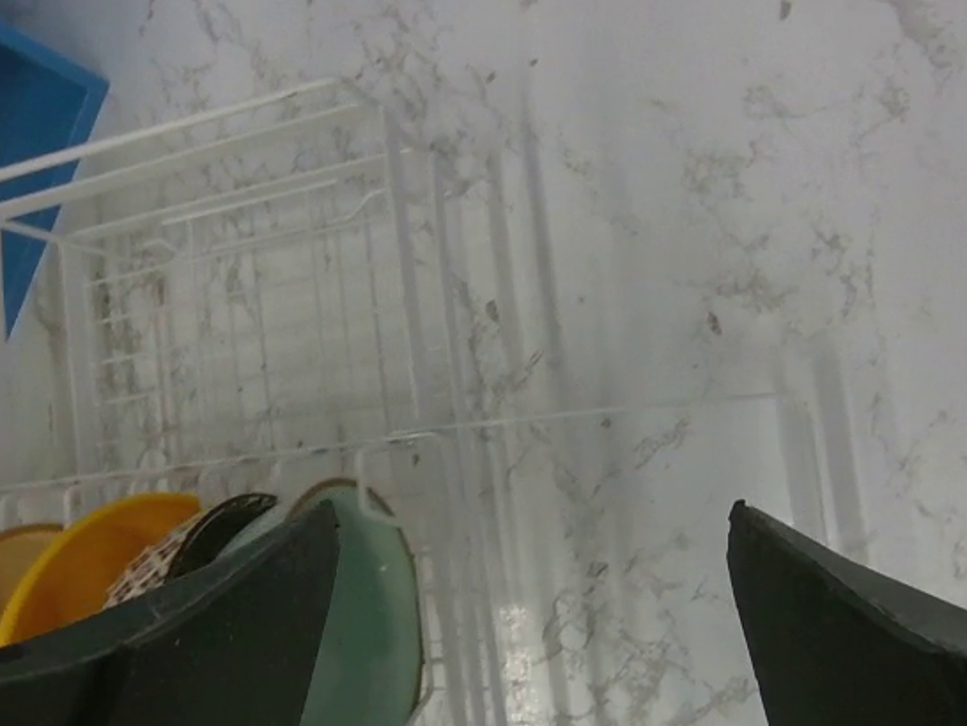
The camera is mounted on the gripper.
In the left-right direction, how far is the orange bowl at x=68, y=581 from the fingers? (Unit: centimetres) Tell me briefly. Something like 16.6 centimetres to the left.
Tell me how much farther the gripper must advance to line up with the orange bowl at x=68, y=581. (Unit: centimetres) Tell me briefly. 3.6 centimetres or so.
